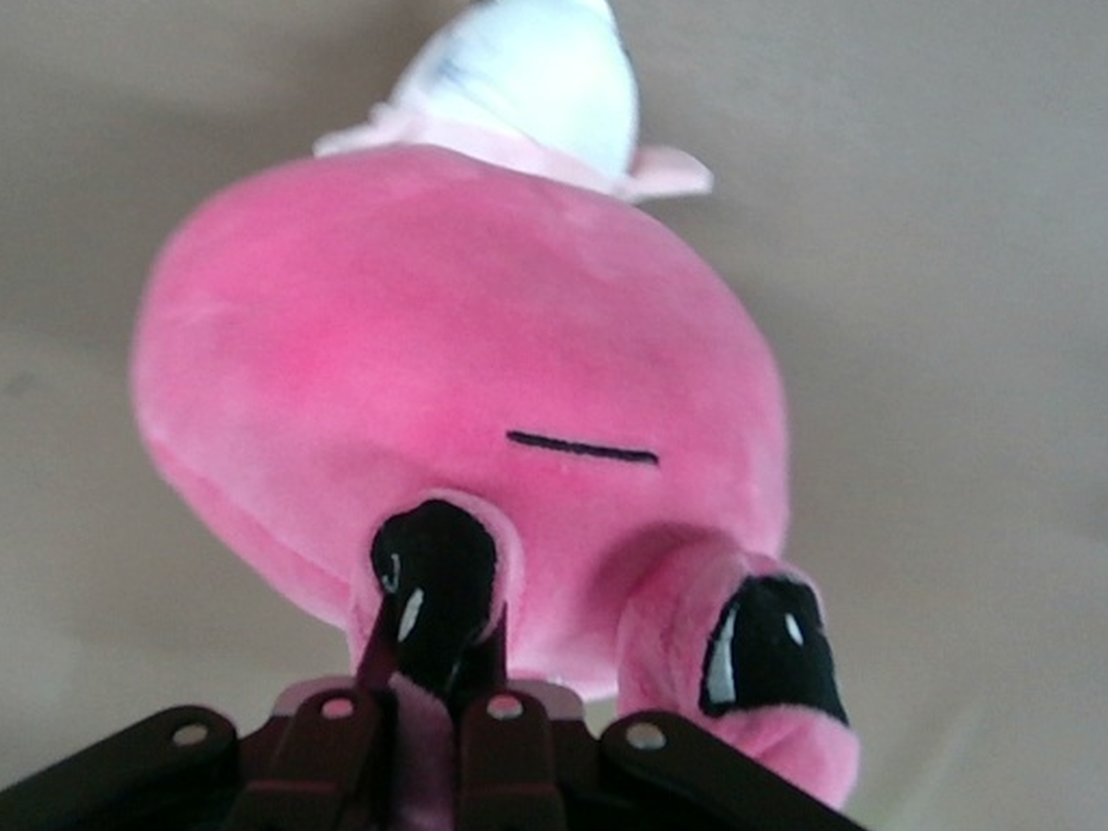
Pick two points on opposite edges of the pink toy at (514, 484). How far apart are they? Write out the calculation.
Real span ≈ 12.5 cm
Opposite edges: (305, 608), (760, 340)
Span in pixels = sqrt((760 - 305)^2 + (608 - 340)^2) = 528 px
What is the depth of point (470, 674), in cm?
13.1
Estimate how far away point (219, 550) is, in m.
0.549
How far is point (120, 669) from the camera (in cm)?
56.7
